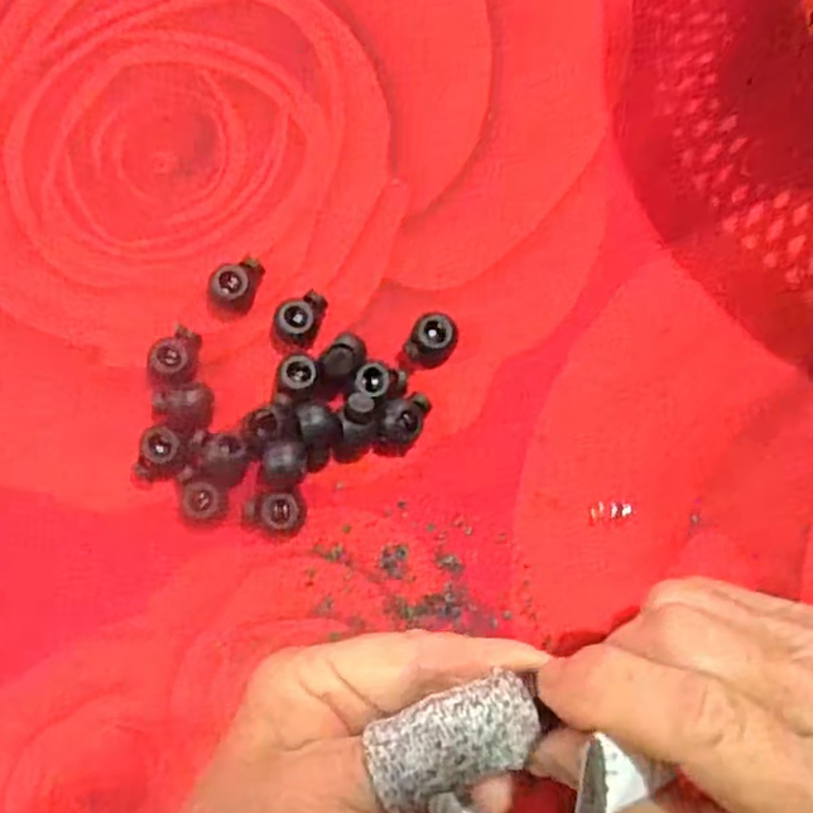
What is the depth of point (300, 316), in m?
0.256
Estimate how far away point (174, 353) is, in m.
0.253
